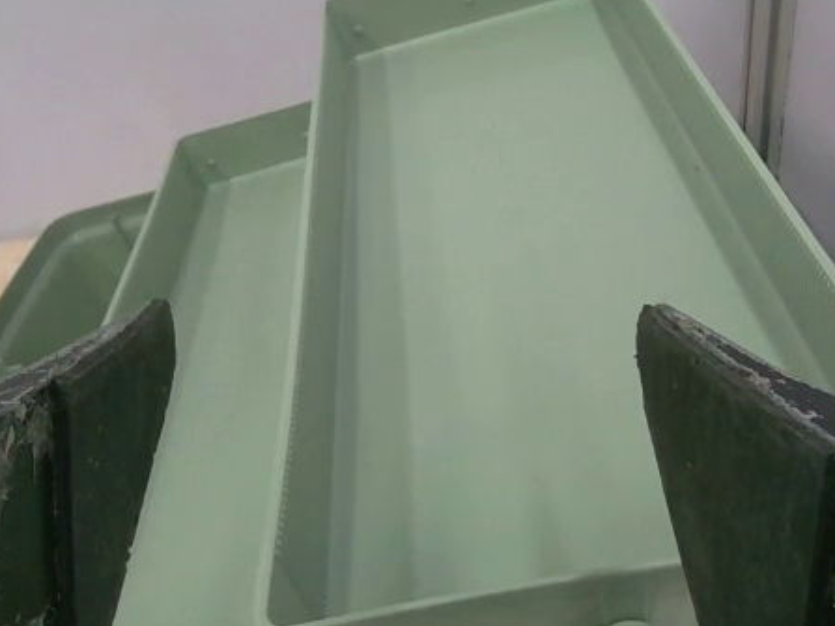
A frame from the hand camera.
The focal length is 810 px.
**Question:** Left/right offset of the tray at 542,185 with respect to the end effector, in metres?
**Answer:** 0.056 m to the right.

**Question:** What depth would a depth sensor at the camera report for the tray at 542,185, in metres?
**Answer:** Depth: 0.356 m.

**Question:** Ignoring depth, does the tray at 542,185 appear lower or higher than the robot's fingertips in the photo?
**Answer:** The tray at 542,185 is higher in the photo.

